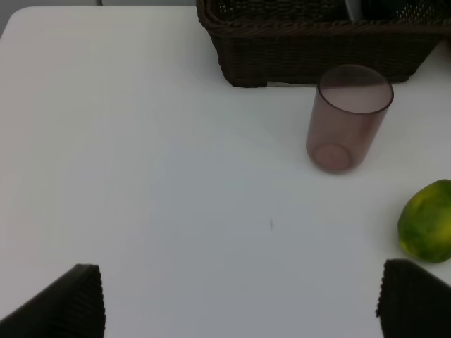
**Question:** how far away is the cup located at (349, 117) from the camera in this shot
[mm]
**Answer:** Somewhere near 369 mm.

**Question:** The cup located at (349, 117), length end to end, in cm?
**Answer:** I'd guess 10.8 cm.

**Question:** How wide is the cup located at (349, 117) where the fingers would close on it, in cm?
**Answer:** 6.4 cm, roughly.

